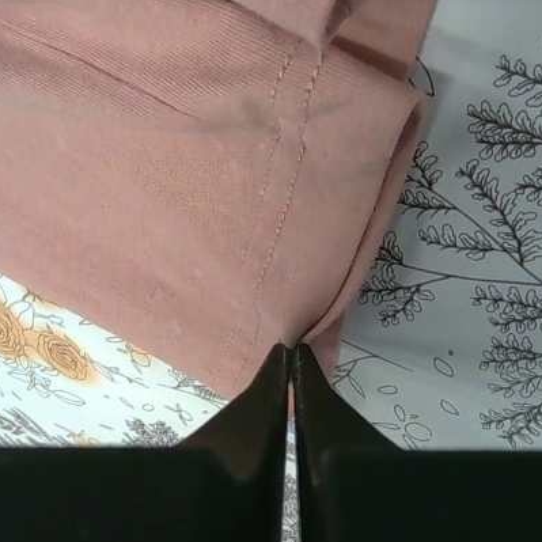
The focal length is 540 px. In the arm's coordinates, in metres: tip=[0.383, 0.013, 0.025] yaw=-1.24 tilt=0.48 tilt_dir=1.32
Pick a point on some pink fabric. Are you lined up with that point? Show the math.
Pink fabric: pixel (131, 131)
Spot straight below the gripper: (307, 330)
Offset right in the picture ≈ -0.050 m
Offset up in the picture ≈ 0.054 m
Picture right, in the arm's axes = (cos(yaw), sin(yaw)) = (cos(-1.24), sin(-1.24)) = (0.325, -0.946)
Picture up, in the arm's axes = (-sin(yaw), cos(yaw)) = (0.946, 0.325)
Move = offset right × picture right + offset up × picture up = -0.050 × (0.325, -0.946) + 0.054 × (0.946, 0.325) = (0.035, 0.065) m
Goal = tip + move = (0.383, 0.013) + (0.035, 0.065) = (0.418, 0.078) m
Distance to move = √(0.035² + 0.065²) = 0.074 m
Lined up (within 0.02 m)? 0.074 ≥ 0.02, so no
